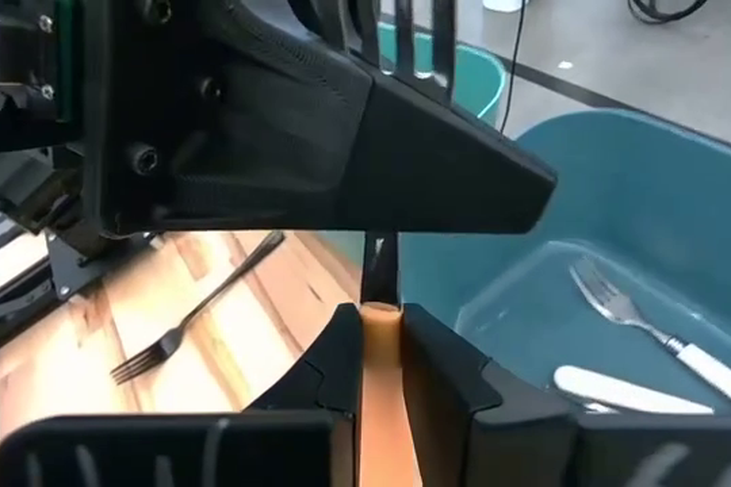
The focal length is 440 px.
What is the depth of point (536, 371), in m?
0.308
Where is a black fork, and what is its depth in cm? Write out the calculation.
Pixel: (153, 356)
Edges: (118, 383), (284, 239)
Size in pixels = √((284 - 118)² + (383 - 239)²) = 220 px
Physical size ≈ 20.8 cm
Depth = focal length · physical size / size in pixels = 440 · 20.8 / 220 = 41.6 cm
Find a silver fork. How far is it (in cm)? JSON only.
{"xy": [608, 299], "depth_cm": 31.9}
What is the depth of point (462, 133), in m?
0.078
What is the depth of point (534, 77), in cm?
176.3
